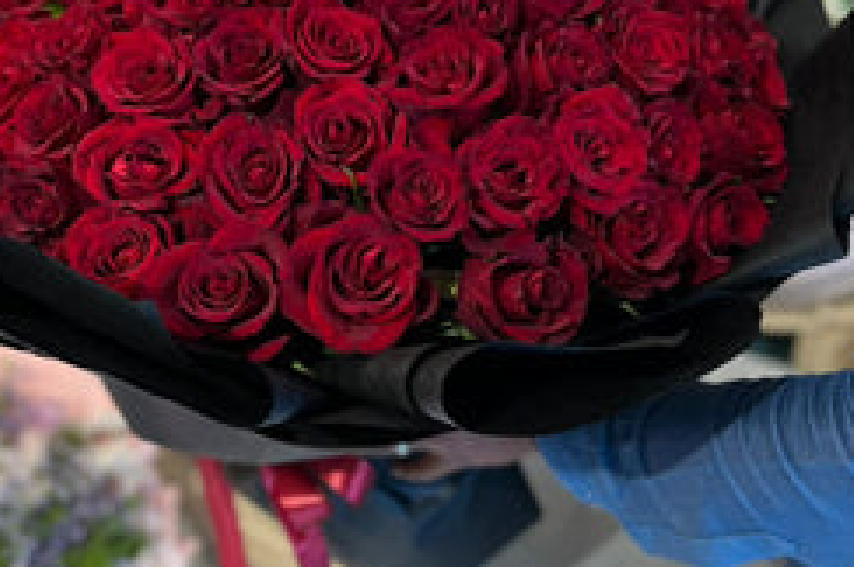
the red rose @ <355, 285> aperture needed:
6 cm
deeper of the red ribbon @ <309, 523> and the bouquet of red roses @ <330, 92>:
the red ribbon
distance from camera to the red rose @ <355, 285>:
82 cm
